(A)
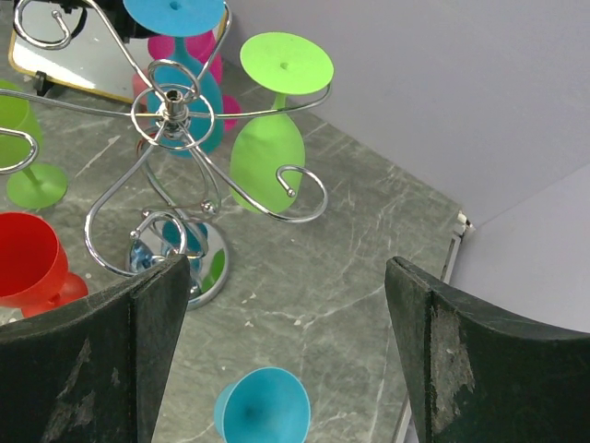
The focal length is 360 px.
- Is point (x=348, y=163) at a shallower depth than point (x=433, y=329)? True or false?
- False
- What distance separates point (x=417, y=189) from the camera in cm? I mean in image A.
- 72.9 cm
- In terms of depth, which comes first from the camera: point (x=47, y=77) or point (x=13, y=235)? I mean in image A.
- Point (x=13, y=235)
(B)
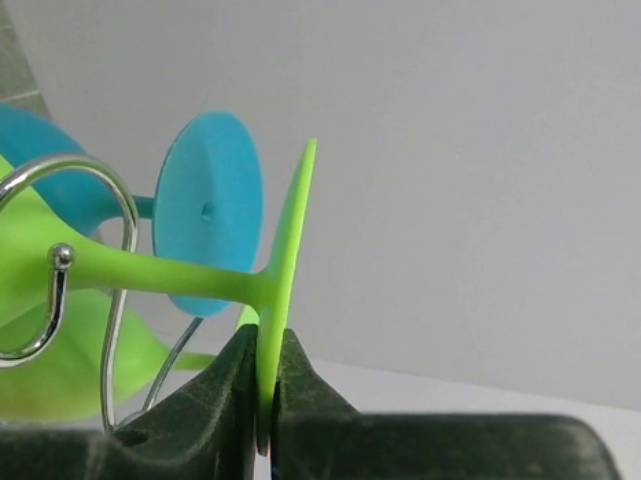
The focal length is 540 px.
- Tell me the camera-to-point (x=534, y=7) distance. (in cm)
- 42.5 cm
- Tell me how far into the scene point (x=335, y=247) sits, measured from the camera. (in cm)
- 62.6 cm
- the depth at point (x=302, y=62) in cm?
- 49.1 cm
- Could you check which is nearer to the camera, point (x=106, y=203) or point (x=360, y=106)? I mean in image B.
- Point (x=106, y=203)
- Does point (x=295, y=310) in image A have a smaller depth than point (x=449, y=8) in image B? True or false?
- False
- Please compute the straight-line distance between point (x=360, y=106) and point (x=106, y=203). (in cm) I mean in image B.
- 32.3 cm
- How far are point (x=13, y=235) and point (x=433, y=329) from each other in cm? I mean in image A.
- 41.9 cm
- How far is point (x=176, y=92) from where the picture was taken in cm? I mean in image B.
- 53.9 cm
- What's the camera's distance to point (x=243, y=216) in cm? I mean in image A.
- 59.5 cm
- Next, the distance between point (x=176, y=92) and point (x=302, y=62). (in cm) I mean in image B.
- 13.7 cm
